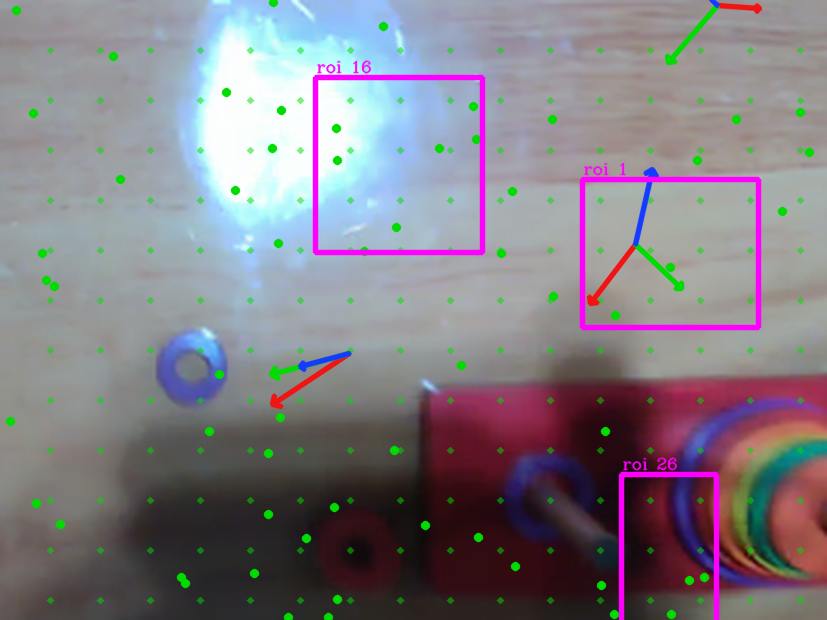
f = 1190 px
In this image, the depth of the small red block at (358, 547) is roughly 33.9 cm.
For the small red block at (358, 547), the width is 2.3 cm.
